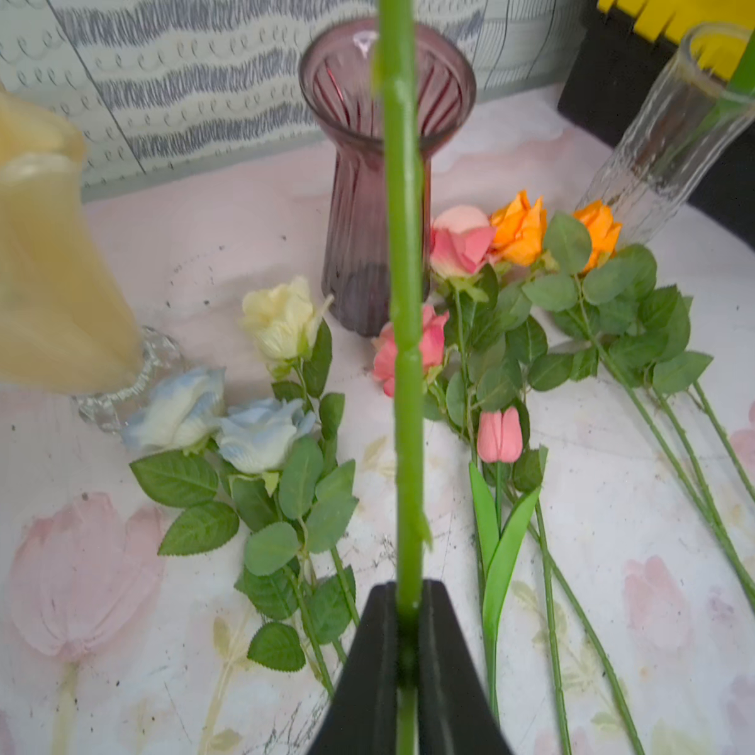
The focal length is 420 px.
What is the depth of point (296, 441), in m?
0.314
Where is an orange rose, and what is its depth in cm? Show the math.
Position in the image: (521, 224)
Edge pixels: (490, 222), (544, 231)
Apparent size = √((544 - 490)² + (231 - 222)²) = 55 px
Actual size ≈ 4.9 cm
Depth = focal length · actual size / apparent size = 420 · 4.9 / 55 = 37.4 cm
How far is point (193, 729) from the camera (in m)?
0.293
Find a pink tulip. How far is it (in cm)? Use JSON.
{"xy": [499, 433], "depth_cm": 34.4}
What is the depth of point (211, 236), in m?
0.436
